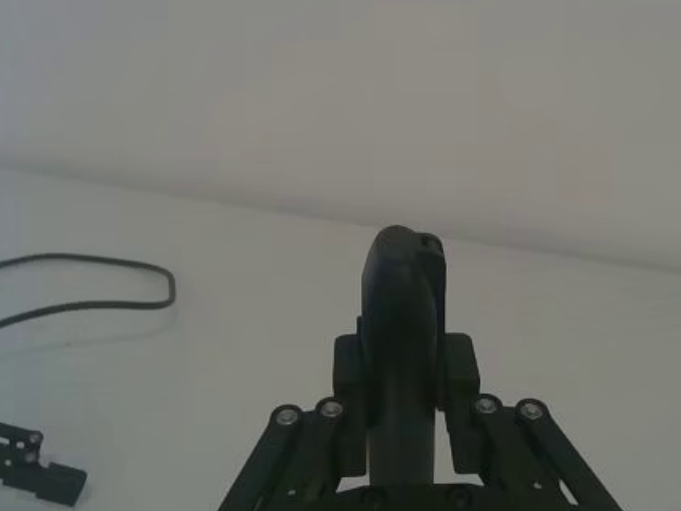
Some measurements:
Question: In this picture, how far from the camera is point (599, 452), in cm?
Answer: ~35 centimetres

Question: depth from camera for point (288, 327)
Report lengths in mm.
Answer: ~452 millimetres

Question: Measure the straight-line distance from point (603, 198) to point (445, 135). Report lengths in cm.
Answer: ~15 centimetres

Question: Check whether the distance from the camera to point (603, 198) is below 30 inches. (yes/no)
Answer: yes

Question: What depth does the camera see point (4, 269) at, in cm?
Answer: ~52 centimetres

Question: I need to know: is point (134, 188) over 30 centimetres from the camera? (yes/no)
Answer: yes

